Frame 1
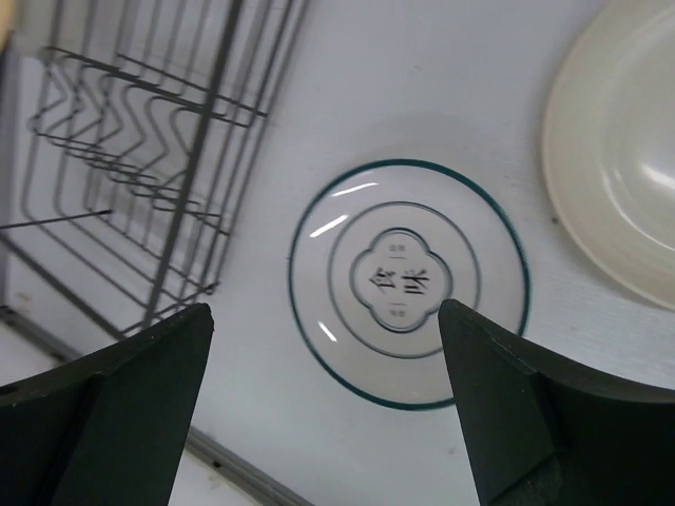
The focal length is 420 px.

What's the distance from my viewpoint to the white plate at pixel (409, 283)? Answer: Around 31.4 cm.
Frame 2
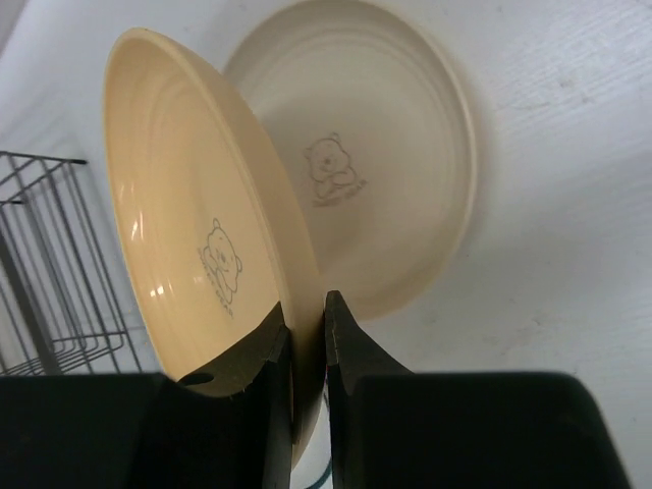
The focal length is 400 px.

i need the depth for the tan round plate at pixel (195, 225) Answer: Around 21.0 cm.
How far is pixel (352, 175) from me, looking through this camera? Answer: Around 26.8 cm.
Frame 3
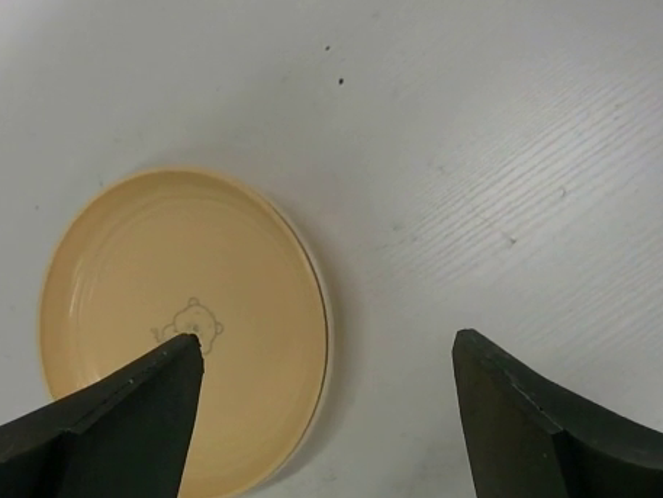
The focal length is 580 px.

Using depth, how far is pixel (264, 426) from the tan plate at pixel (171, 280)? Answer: Around 11.2 cm.
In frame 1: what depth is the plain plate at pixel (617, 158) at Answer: Around 25.1 cm.
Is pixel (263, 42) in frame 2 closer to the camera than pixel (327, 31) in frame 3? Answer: Yes.
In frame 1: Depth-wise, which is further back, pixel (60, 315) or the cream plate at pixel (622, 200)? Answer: Pixel (60, 315).
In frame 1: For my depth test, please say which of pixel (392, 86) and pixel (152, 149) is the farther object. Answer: Pixel (152, 149).
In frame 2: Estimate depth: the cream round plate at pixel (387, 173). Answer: Around 25.7 cm.
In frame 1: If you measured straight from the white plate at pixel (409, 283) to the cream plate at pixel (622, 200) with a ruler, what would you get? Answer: Around 14.6 cm.
